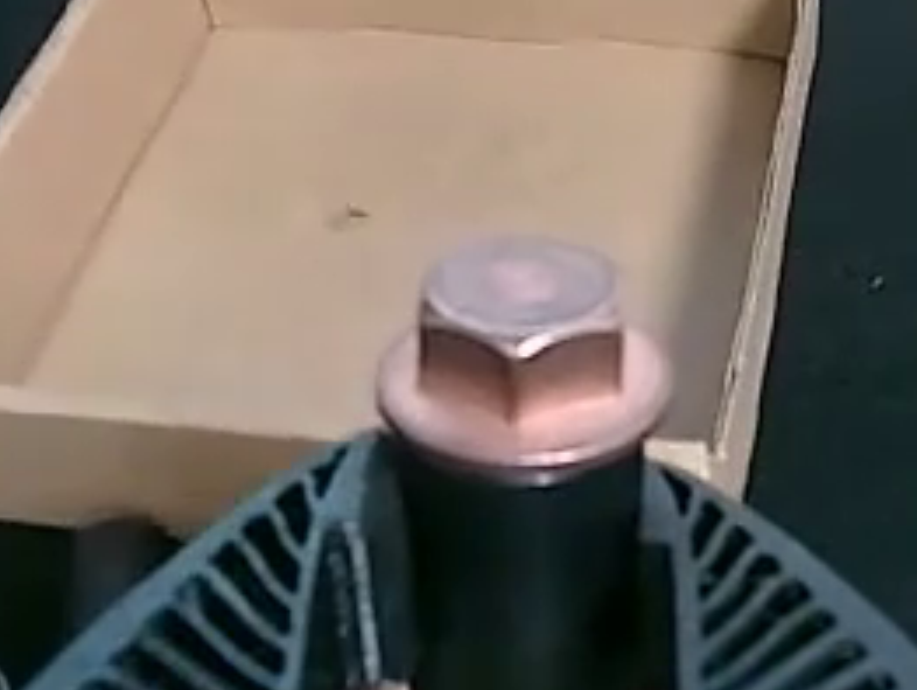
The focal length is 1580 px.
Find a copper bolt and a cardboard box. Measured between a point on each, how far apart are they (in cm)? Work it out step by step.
Copper bolt: at (519, 369), depth ≈ 11.2 cm
Cardboard box: at (309, 78), depth ≈ 37.3 cm
Offset in the image plane ≈ 7.0 cm
Depth offset = 37.3 - 11.2 = 26.1 cm
Distance = √(offset in the image plane² + depth offset²) = √(7.0² + 26.1²) = 27.0 cm
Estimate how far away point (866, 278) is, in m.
0.318
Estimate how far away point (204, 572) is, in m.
0.110
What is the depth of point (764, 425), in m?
0.297
